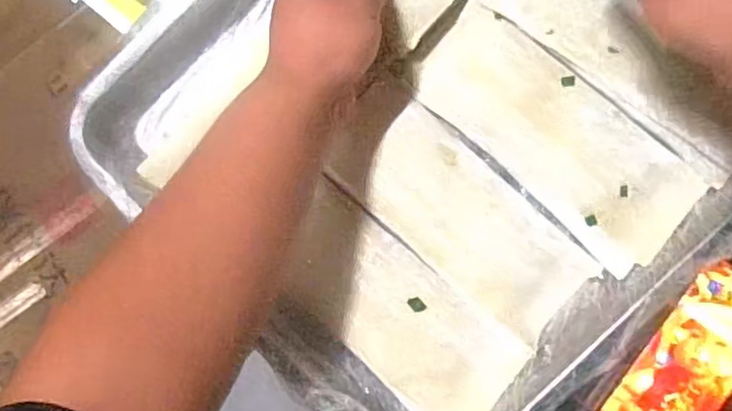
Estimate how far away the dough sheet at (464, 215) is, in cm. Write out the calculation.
Opposite edges: (352, 117), (563, 306)
Actual size: about 20.6 cm
Size in pixels = sqrt((563 - 352)^2 + (306 - 117)^2) = 283 px
Focal length: about 600 px
Depth = focal length * actual size / size in pixels = 600 * 20.6 / 283 = 43.7 cm
